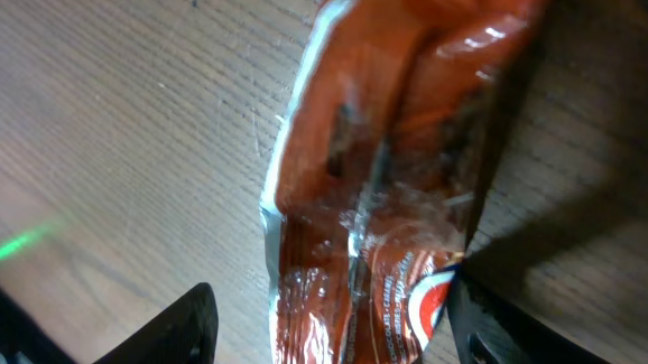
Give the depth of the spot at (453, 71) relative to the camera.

I'd say 2.4 in.

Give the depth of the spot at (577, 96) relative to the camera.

I'd say 2.5 in.

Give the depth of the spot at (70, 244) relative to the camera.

I'd say 8.0 in.

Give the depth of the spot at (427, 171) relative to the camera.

I'd say 2.7 in.

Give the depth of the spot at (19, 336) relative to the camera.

I'd say 12.5 in.

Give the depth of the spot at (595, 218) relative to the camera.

I'd say 2.8 in.

